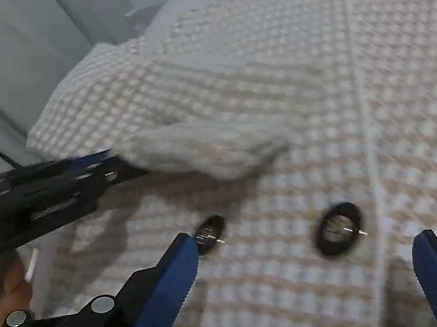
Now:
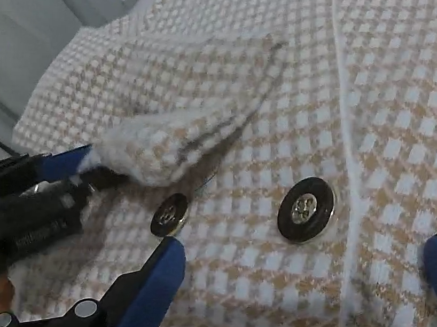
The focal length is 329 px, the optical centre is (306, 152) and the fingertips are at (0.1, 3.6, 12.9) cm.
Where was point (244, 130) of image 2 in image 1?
[277, 158]
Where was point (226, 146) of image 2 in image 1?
[260, 173]
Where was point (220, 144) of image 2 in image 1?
[257, 168]
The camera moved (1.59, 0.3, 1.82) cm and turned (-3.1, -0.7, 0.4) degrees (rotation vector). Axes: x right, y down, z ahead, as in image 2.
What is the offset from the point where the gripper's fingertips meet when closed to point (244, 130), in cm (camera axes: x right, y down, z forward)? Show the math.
In image 1: (277, 158)
Lens distortion: small
Without the rotation = (277, 158) rotated by (3.1, 0.7, -0.4) degrees = (281, 140)
Parallax in x = 281 − 244 = 37 px
Pixels from centre = 281 − 306 = -25 px
Depth = (focal length × move right − pixels from centre × move ahead) / parallax = (329 × 1.59 − (-25) × 1.82) / 37 = (523.11 − (-45.5)) / 37 = 568.61 / 37 = 15.4 cm
Right of the camera = (x − centre x) × depth / focal length = (244 − 306) × 15.4 / 329 = -2.9 cm
Down from the camera = (y − centre y) × depth / focal length = (130 − 152) × 15.4 / 329 = -1.0 cm
Offset = (right, down, depth) − fingertips = (-2.9, -1.0, 15.4) − (0.1, 3.6, 12.9) = (-3.0, -4.6, 2.5) cm
Is that point where the fingertips would close? no
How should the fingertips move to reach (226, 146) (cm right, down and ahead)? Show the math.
In image 1: (260, 173)
Lens distortion: small
Without the rotation = (260, 173) rotated by (3.1, 0.7, -0.4) degrees = (264, 155)
Parallax in x = 264 − 226 = 38 px
Pixels from centre = 264 − 306 = -42 px
Depth = (focal length × move right − pixels from centre × move ahead) / parallax = (329 × 1.59 − (-42) × 1.82) / 38 = (523.11 − (-76.44)) / 38 = 599.55 / 38 = 15.8 cm
Right of the camera = (x − centre x) × depth / focal length = (226 − 306) × 15.8 / 329 = -3.8 cm
Down from the camera = (y − centre y) × depth / focal length = (146 − 152) × 15.8 / 329 = -0.3 cm
Offset = (right, down, depth) − fingertips = (-3.8, -0.3, 15.8) − (0.1, 3.6, 12.9) = (-3.9, -3.9, 2.9) cm
Is that point where the fingertips would close? no
